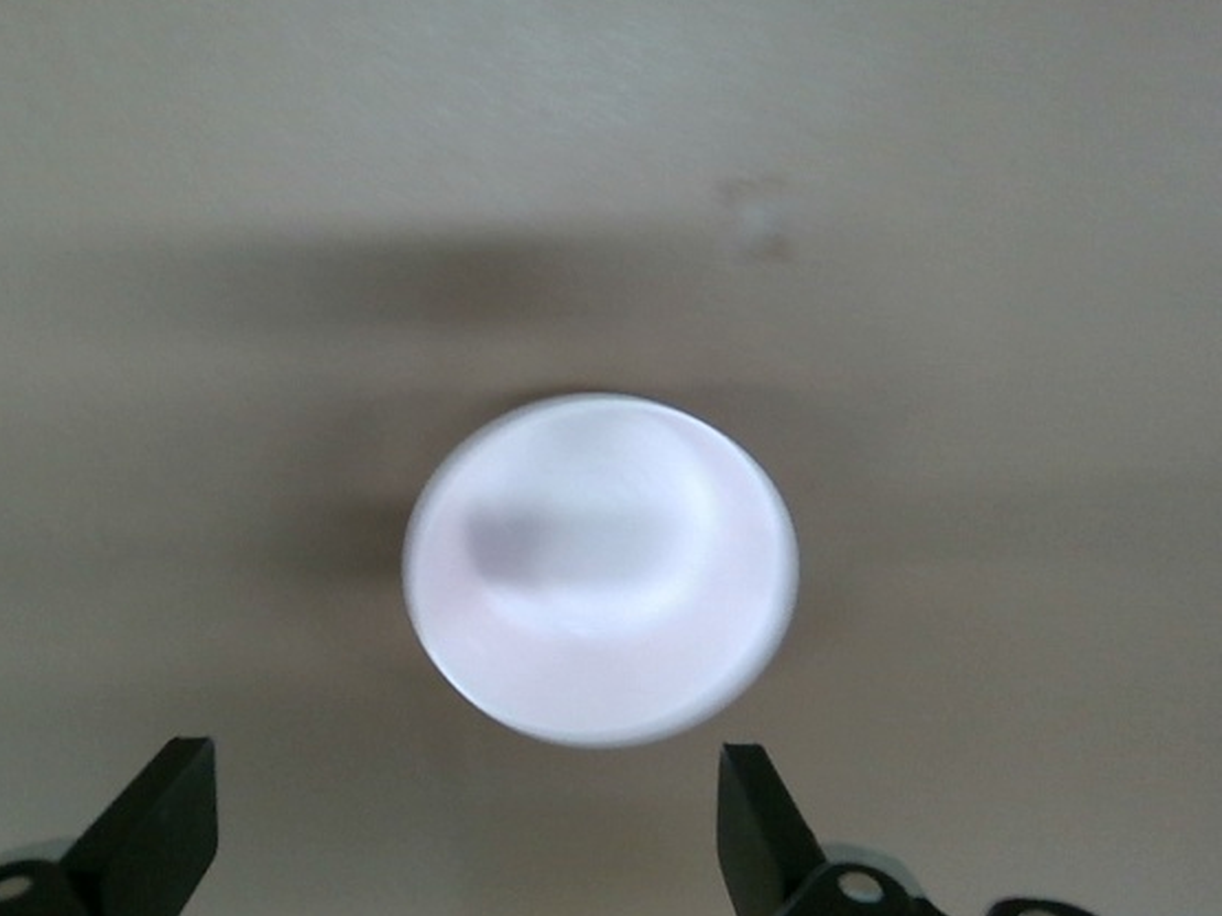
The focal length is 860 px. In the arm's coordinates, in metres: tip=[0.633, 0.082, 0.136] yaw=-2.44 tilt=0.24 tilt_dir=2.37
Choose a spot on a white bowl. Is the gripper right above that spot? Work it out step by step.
White bowl: at (602, 549)
Where the gripper would land: (484, 478)
Gap right in the picture ≈ 0.043 m
Gap up in the picture ≈ -0.031 m
Picture right, in the arm's axes = (cos(yaw), sin(yaw)) = (cos(-2.44), sin(-2.44)) = (-0.764, -0.645)
Picture up, in the arm's axes = (-sin(yaw), cos(yaw)) = (0.645, -0.764)
Move = gap right × picture right + gap up × picture up = 0.043 × (-0.764, -0.645) + (-0.031) × (0.645, -0.764) = (-0.053, -0.004) m
New position = tip + move = (0.633, 0.082) + (-0.053, -0.004) = (0.580, 0.078) m
Length of the move = √((-0.053)² + (-0.004)²) = 0.053 m
Lined up (within 0.02 m)? 0.053 ≥ 0.02, so no
